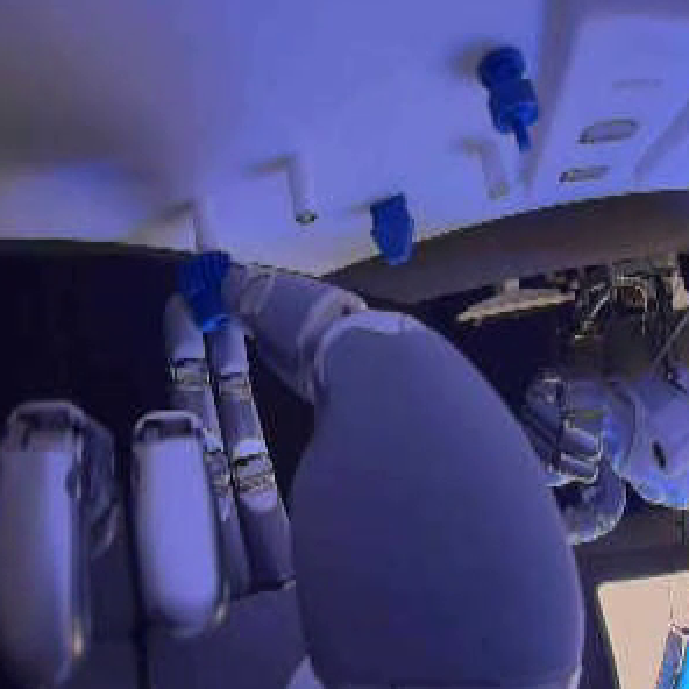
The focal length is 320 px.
Which has the larger depth value, the surface at 264,231 or the surface at 224,180? Tell me briefly. -> The surface at 264,231, by depth.
Tell me how far into the scene the surface at 322,168 sits, measured from the camera. Tell me briefly. -> Looks like 11.5 cm.
Give the depth of the surface at 238,168 relative to the camera. Tell me briefly. -> Estimated at 9.9 cm.
Please tell me the depth of the surface at 299,124 as seen from the camera. Answer in a sentence. -> That's 8.7 cm.
